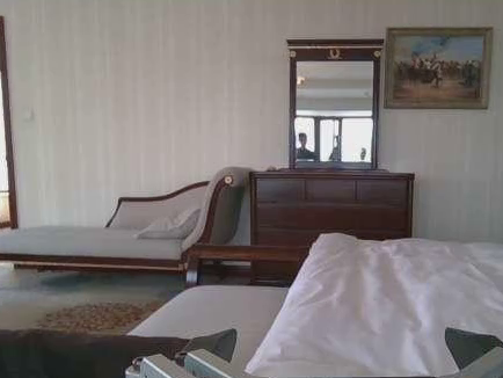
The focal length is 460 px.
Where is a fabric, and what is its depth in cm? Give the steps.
Location: (167, 227)
Edge pixels: (138, 238), (197, 220)
Size in pixels = √((197 - 138)² + (238 - 220)²) = 62 px
Actual size ≈ 43.0 cm
Depth = focal length × actual size / size in pixels = 460 × 43.0 / 62 = 319.0 cm
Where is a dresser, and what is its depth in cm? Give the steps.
Location: (298, 204)
Edge pixels: (252, 208), (412, 208)
Size in pixels = 412 - 252 = 160 px
Actual size ≈ 112.6 cm
Depth = focal length × actual size / size in pixels = 460 × 112.6 / 160 = 323.7 cm
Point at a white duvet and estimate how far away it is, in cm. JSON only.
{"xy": [367, 311], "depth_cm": 84.8}
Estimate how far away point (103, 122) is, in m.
3.710
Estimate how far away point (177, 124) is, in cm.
368.7
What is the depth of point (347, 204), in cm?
322.1
